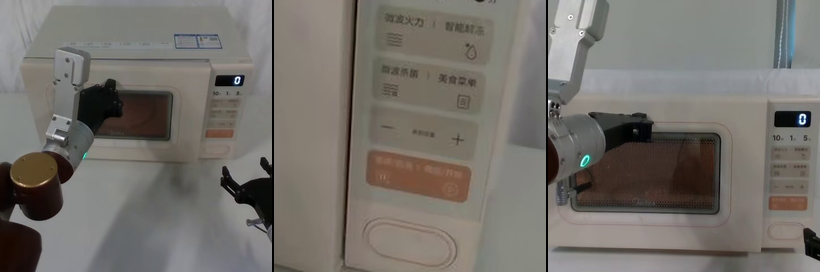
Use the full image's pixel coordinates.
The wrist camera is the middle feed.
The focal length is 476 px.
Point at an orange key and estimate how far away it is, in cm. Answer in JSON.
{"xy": [418, 175], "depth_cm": 26.6}
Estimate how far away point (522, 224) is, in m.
0.393
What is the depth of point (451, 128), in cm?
25.1
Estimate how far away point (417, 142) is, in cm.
25.8
